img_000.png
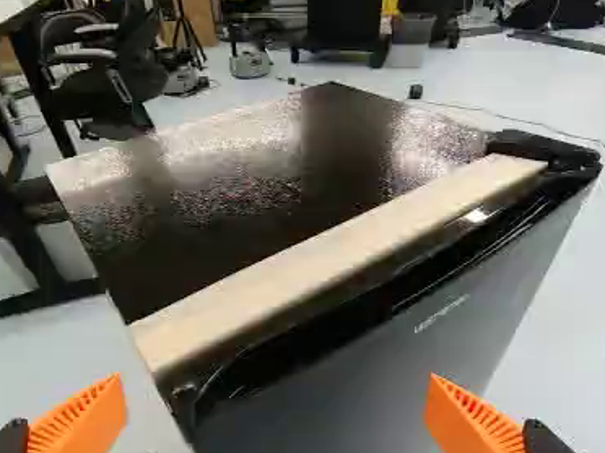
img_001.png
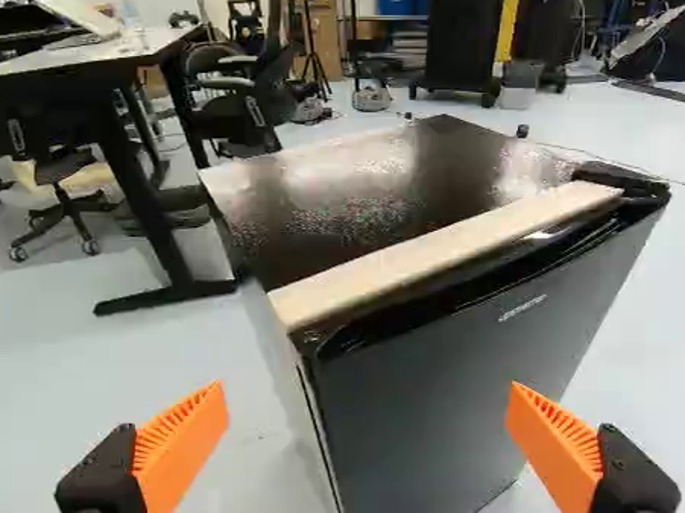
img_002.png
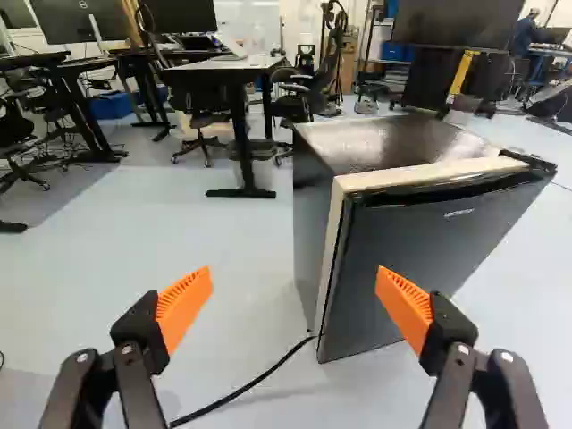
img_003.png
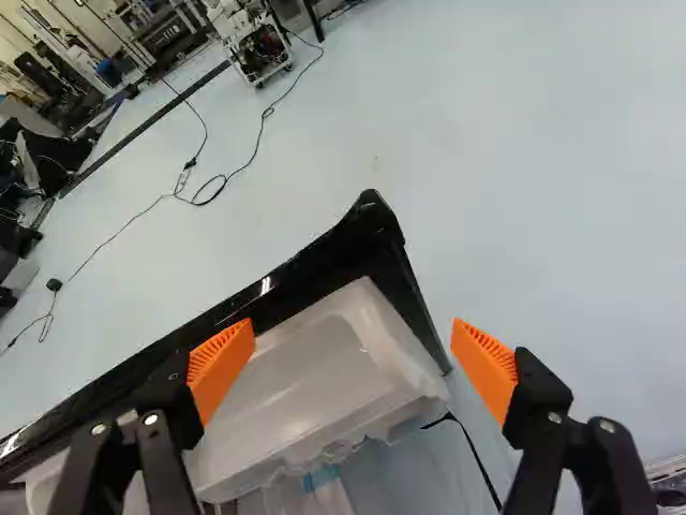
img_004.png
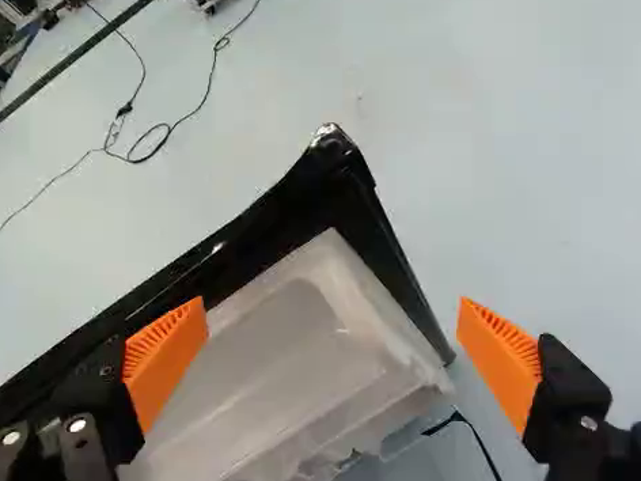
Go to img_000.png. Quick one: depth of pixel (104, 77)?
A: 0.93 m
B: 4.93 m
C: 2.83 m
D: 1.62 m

D

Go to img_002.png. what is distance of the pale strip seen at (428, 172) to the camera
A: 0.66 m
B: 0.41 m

B

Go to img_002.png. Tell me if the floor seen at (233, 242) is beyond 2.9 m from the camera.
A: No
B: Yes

A

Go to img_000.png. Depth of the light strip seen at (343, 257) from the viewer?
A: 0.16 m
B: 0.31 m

B

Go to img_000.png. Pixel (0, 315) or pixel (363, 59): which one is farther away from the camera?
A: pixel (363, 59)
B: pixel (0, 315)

A

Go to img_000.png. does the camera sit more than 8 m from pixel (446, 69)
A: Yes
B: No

B

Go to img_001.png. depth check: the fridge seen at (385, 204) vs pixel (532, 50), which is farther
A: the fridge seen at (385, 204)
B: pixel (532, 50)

B

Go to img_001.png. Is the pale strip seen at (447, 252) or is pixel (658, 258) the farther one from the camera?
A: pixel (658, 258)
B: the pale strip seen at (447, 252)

A

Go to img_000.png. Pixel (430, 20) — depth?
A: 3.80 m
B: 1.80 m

A

